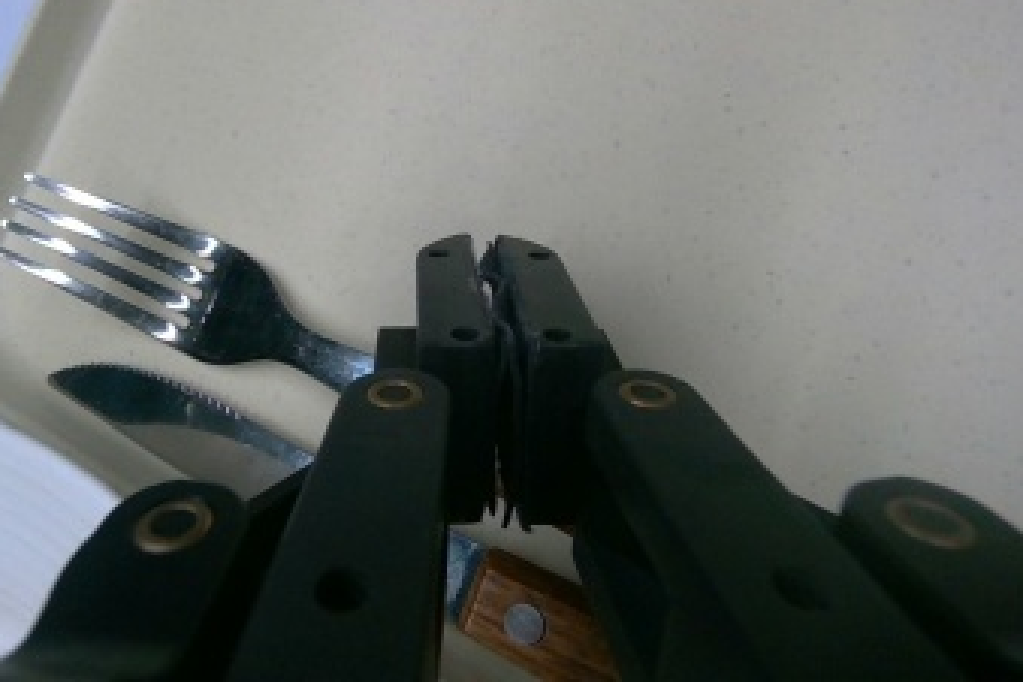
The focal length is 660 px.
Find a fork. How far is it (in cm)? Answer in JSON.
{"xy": [215, 312], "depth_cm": 13.2}
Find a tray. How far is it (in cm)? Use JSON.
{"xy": [777, 140], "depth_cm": 10.4}
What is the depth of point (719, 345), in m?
0.10
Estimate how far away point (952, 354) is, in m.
0.09
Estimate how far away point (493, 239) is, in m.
0.12
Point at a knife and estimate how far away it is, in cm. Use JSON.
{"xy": [514, 605], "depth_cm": 9.5}
